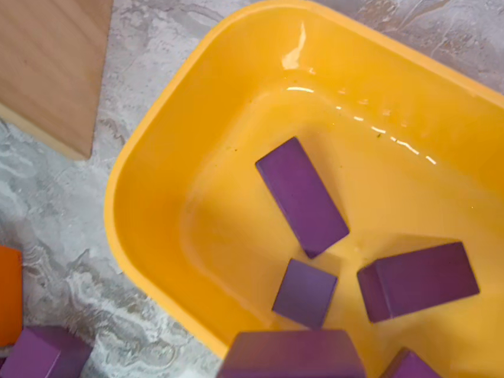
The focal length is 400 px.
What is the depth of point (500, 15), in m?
0.27
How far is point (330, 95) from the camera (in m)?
0.26
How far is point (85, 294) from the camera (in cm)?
26.3
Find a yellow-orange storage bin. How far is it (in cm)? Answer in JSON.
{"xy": [439, 164], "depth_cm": 24.3}
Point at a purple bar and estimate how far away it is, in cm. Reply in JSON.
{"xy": [286, 167], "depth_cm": 23.7}
